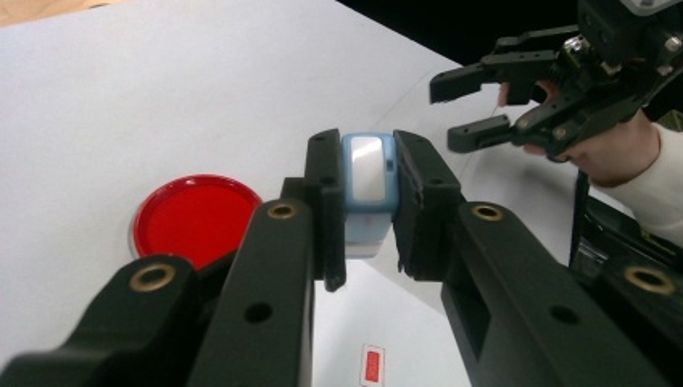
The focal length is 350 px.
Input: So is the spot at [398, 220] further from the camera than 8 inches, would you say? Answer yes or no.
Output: no
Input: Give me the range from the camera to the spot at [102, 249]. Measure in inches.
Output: ~7.8 inches
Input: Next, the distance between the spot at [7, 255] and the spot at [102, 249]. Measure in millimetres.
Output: ~43 millimetres
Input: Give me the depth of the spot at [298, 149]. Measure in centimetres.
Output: ~28.9 centimetres
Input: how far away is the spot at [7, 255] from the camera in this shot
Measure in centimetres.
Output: ~18.4 centimetres
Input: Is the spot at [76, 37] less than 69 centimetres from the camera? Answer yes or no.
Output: yes
